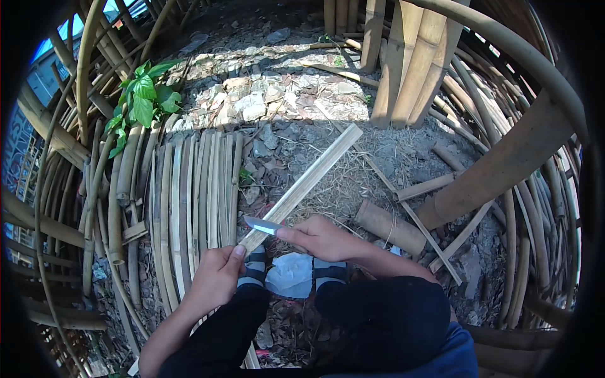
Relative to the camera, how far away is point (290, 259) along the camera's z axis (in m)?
0.594

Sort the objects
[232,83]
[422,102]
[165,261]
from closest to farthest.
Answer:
[165,261] → [422,102] → [232,83]

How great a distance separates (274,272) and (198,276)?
0.382 m

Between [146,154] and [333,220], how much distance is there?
0.948 meters

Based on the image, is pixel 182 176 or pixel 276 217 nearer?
pixel 276 217

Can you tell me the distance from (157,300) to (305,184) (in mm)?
791

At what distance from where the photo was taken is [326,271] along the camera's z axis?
0.515 m

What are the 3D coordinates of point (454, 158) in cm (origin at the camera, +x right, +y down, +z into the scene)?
(68.6, -15.5, 64.6)

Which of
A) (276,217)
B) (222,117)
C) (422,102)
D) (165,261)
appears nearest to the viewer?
(276,217)

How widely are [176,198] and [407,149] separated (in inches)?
37.27

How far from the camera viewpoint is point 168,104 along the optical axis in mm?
750

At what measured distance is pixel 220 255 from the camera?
25.1 centimetres

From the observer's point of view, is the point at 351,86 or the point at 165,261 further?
the point at 351,86

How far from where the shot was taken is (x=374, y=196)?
0.676 m

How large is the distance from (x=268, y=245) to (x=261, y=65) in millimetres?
1034

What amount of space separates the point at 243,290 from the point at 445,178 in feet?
2.492

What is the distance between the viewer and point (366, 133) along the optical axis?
77.2 cm

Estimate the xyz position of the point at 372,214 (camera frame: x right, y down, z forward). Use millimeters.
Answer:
(228, 64, 576)

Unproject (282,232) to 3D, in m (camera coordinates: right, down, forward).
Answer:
(-0.024, 0.058, 0.284)

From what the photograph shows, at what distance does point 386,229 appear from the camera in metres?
0.557

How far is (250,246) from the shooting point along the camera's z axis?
0.284 meters

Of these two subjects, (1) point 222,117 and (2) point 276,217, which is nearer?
(2) point 276,217

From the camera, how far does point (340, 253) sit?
276mm
